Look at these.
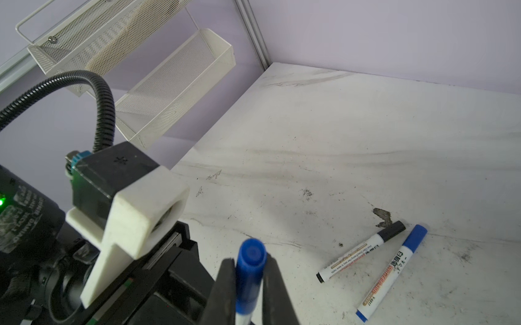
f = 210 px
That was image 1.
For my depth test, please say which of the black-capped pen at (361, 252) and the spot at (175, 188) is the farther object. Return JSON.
{"estimate": "black-capped pen at (361, 252)"}
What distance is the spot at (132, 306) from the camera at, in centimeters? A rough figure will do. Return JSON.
{"estimate_cm": 12}
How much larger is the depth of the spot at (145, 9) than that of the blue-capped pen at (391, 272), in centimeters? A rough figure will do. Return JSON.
{"estimate_cm": 9}
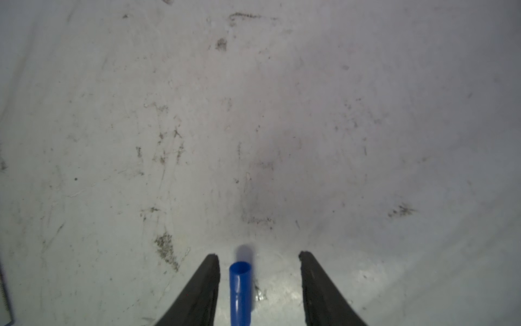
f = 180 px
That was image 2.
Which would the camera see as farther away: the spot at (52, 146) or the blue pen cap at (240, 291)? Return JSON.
{"estimate": "spot at (52, 146)"}
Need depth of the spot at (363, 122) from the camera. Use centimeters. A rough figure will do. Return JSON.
{"estimate_cm": 10}
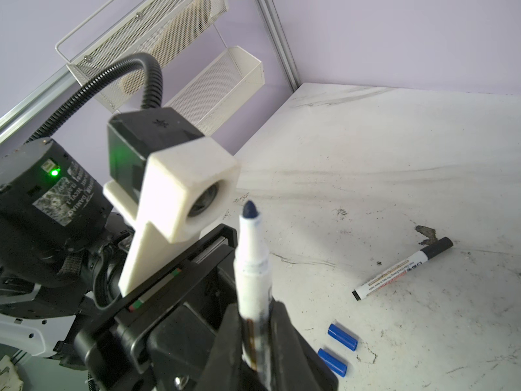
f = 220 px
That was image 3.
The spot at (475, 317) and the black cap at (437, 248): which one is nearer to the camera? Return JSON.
{"estimate": "spot at (475, 317)"}
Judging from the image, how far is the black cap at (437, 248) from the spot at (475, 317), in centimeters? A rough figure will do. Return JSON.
{"estimate_cm": 7}
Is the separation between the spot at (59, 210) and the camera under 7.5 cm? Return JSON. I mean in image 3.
{"estimate": false}
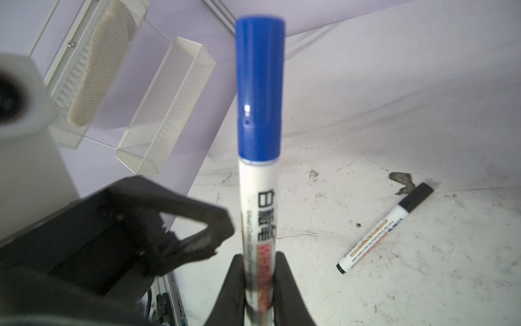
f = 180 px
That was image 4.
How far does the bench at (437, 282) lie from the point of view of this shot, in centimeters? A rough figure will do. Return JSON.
{"estimate_cm": 18}
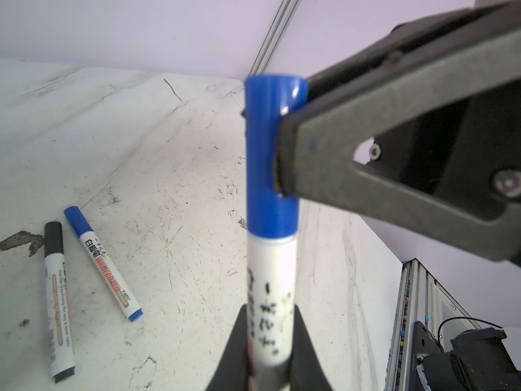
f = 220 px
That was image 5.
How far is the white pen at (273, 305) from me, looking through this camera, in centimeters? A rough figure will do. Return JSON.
{"estimate_cm": 6}
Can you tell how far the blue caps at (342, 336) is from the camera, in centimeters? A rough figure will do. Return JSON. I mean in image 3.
{"estimate_cm": 29}
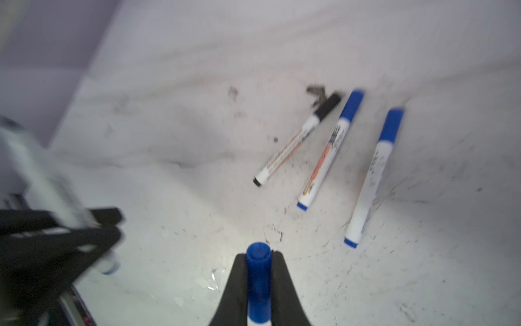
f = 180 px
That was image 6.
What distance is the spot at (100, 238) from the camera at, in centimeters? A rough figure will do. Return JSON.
{"estimate_cm": 13}
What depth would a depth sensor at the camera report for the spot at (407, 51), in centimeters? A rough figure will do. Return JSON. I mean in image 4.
{"estimate_cm": 27}
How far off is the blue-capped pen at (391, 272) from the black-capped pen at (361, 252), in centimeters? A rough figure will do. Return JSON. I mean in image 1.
{"estimate_cm": 4}
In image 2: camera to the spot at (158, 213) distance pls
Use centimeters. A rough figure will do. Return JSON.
{"estimate_cm": 14}
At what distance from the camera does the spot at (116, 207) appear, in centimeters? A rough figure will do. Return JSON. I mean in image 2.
{"estimate_cm": 14}
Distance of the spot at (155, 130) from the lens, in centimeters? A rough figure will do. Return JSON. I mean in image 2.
{"estimate_cm": 14}
